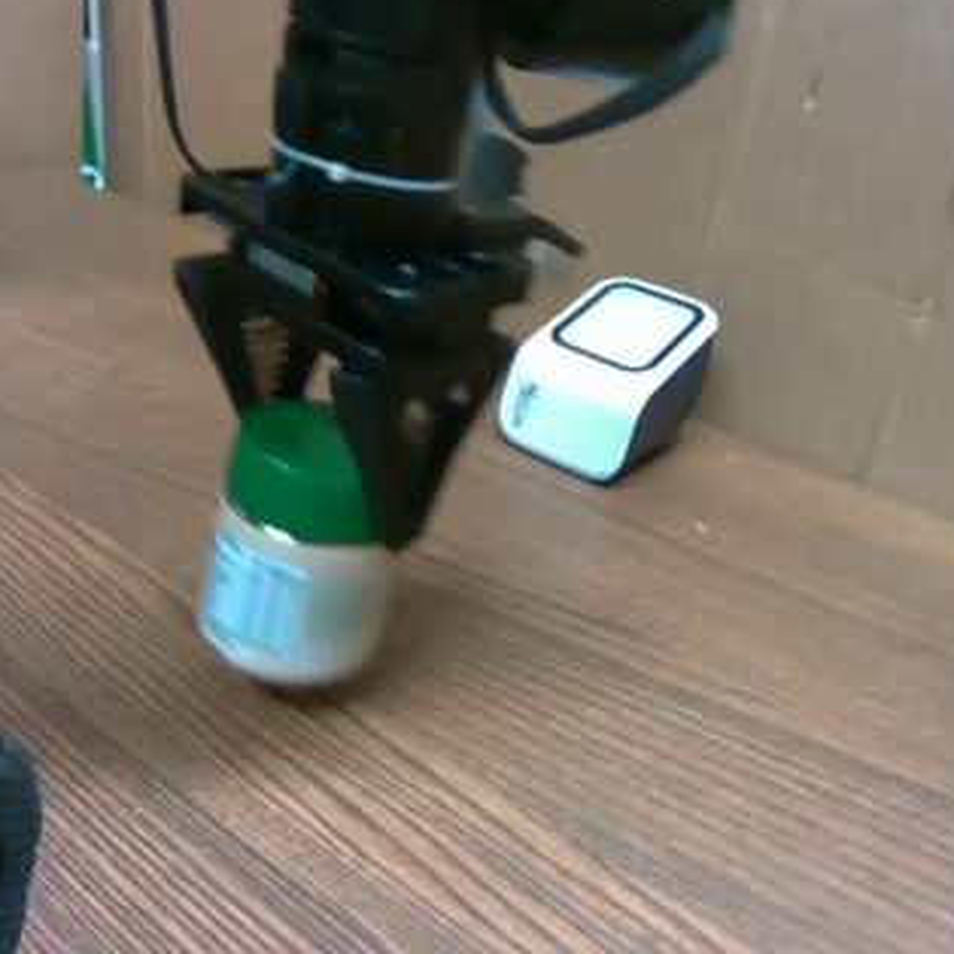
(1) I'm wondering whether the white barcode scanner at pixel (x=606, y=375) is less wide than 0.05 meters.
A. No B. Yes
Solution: A
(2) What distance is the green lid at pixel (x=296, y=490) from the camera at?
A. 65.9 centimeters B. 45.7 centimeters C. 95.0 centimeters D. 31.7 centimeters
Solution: D
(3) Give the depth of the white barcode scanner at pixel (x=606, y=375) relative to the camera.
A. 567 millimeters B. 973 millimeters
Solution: A
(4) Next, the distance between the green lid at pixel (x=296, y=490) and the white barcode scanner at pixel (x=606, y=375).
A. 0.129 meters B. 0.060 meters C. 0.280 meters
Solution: C
